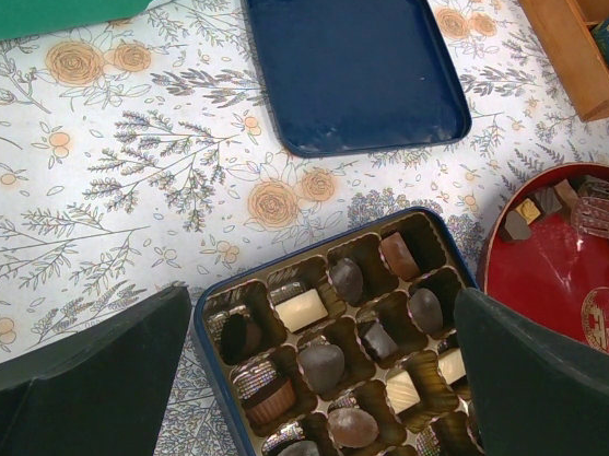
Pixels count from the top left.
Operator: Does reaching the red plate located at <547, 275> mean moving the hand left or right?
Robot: right
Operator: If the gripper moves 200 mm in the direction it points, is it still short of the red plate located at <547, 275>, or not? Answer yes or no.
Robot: no
